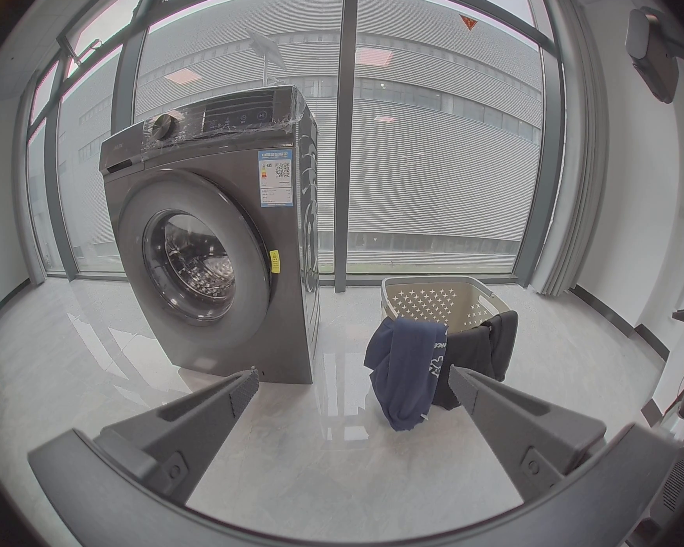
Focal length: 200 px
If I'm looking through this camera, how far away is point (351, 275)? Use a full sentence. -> The camera is separated from point (351, 275) by 132.2 cm.
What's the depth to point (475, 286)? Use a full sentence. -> Point (475, 286) appears at a camera distance of 64.9 cm.
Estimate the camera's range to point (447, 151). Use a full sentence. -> Point (447, 151) appears at a camera distance of 101.3 cm.
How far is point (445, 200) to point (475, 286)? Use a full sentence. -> The segment joining point (445, 200) and point (475, 286) has a length of 73.7 cm.
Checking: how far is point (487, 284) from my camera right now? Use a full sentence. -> From the lens, point (487, 284) is about 134.6 cm away.
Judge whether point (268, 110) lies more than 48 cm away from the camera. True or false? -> False.
